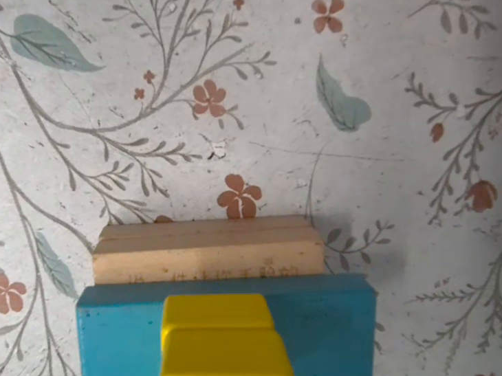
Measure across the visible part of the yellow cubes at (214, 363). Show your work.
True span ≈ 2.9 cm
Endpoints: (161, 363), (292, 365)
Span in pixels = √((292 − 161)² + (365 − 363)²) = 131 px
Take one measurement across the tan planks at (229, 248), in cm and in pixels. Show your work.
True span ≈ 7.4 cm
Endpoints: (92, 256), (323, 244)
Span in pixels = √((323 − 92)² + (256 − 244)²) = 231 px
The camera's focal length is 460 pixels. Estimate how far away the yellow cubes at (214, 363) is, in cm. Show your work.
Depth = focal length × true span ÷ span in pixels = 460 × 2.9 ÷ 131 = 10.2 cm
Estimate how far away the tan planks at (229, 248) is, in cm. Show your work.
Depth = focal length × true span ÷ span in pixels = 460 × 7.4 ÷ 231 = 14.7 cm
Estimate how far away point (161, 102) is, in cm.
16.7
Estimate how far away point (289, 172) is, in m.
0.174
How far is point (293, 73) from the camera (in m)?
0.166
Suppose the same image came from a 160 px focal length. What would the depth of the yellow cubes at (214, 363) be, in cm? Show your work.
Depth = focal length × true span ÷ span in pixels = 160 × 2.9 ÷ 131 = 3.5 cm
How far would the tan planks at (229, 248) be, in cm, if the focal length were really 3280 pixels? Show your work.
Depth = focal length × true span ÷ span in pixels = 3280 × 7.4 ÷ 231 = 105.1 cm
